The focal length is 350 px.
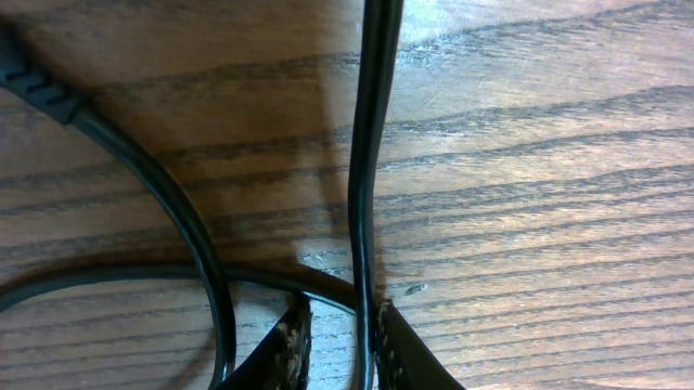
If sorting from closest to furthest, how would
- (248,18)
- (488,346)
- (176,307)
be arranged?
1. (248,18)
2. (176,307)
3. (488,346)

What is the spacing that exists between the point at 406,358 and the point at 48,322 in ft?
0.287

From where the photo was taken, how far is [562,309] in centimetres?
10.9

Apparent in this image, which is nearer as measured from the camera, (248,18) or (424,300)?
(248,18)

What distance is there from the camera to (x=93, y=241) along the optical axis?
0.079 metres

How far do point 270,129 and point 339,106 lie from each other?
16 millimetres

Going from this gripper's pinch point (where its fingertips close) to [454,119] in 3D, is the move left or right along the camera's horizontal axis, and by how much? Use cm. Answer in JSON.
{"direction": "right", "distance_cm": 2.5}

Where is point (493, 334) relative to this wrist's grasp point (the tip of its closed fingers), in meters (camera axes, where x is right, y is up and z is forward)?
(0.047, -0.010, 0.014)

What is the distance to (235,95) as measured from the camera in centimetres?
7.2

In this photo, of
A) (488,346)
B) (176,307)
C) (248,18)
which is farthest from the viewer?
(488,346)

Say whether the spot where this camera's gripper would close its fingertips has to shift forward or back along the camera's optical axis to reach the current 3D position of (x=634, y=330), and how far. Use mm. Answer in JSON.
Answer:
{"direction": "forward", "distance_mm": 23}

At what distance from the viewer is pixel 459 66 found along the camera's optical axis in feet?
0.247

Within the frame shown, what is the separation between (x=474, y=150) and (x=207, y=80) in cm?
6.1

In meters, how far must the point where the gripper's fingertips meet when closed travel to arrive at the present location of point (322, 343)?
0.012

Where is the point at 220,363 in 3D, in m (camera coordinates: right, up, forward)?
(-0.035, -0.046, 0.096)

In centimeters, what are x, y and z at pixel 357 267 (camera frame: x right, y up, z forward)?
(0.2, -1.8, 9.0)

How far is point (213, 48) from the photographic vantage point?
2.66 inches

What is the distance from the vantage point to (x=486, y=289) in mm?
101

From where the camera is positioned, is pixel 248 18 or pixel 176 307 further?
pixel 176 307

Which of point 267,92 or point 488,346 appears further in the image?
point 488,346

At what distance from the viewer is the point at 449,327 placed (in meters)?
0.106

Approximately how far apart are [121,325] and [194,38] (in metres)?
0.073

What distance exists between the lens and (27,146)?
0.070 meters

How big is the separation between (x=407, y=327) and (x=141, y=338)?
6.9 cm

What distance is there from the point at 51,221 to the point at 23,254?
11mm

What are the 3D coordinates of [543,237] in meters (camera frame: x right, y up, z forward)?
(0.054, -0.012, 0.097)

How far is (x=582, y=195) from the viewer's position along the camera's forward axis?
0.093m
